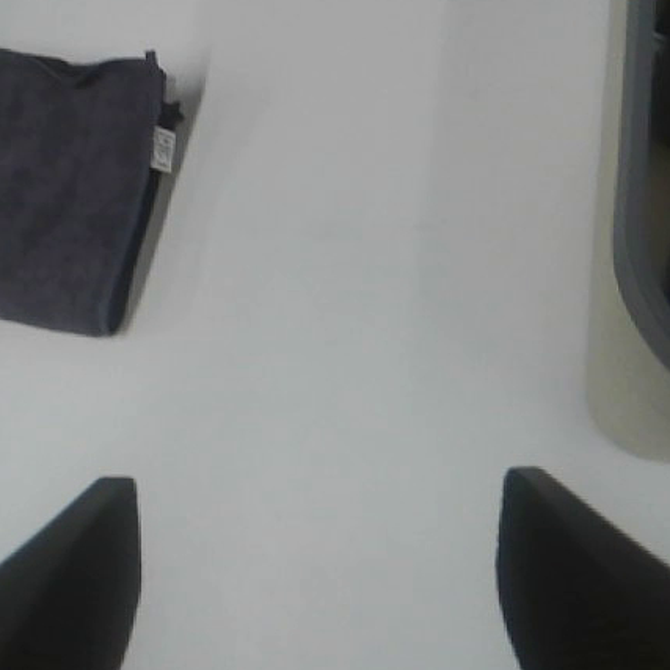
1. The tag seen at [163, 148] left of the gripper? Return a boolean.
true
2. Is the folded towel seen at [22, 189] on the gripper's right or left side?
left
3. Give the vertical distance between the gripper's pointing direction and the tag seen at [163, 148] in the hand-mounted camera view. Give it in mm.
4 millimeters up
